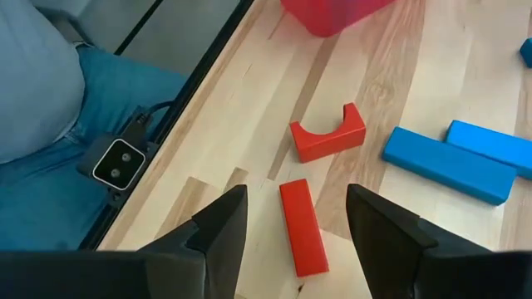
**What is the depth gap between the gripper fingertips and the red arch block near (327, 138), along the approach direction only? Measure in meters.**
0.123 meters.

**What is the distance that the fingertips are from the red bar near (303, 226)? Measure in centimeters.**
11.4 centimeters.

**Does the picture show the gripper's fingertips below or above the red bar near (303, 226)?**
Above.

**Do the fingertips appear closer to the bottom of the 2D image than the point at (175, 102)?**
Yes.

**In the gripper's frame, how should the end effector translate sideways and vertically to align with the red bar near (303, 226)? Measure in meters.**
0.016 meters right, 0.076 meters down.

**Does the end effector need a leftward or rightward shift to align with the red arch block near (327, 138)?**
Right.

